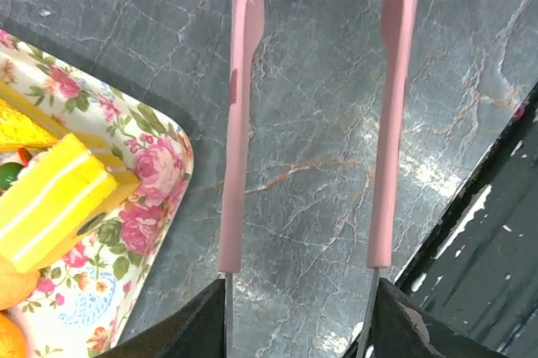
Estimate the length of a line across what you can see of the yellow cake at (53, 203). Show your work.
Real span ~ 6.8 cm
Edges: (0, 252), (110, 151)
Apparent span = sqrt((110 - 0)**2 + (252 - 151)**2) = 149 px
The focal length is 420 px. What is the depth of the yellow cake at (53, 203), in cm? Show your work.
Distance from the camera = focal length * real span / apparent span = 420 * 6.8 / 149 = 19.2 cm
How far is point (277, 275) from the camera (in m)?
0.226
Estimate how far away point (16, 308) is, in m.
0.226
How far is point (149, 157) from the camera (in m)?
0.215
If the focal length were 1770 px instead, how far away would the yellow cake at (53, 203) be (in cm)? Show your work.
Distance from the camera = focal length * real span / apparent span = 1770 * 6.8 / 149 = 80.8 cm
